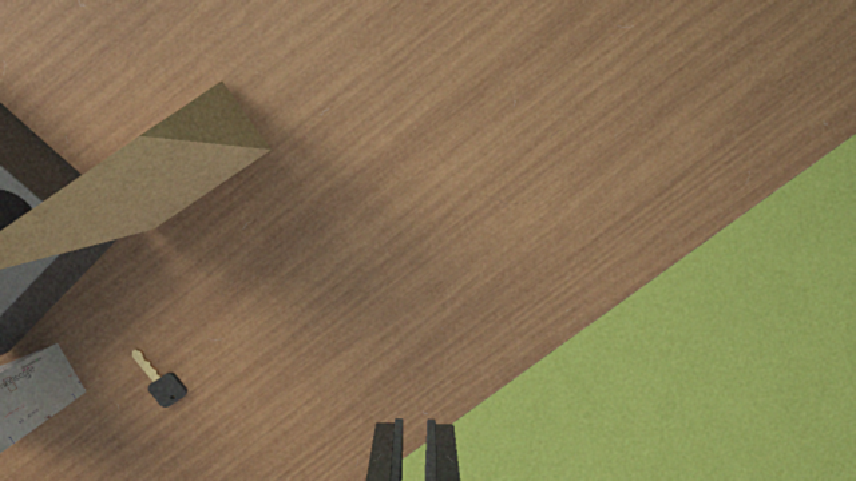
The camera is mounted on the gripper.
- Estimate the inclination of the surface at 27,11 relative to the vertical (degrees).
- Approximately 90°
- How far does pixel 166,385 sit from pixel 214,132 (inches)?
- Approximately 8 inches
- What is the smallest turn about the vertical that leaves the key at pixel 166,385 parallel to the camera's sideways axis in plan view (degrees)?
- Approximately 57°
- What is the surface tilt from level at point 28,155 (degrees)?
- Approximately 90°
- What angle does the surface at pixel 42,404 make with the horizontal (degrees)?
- Approximately 90°
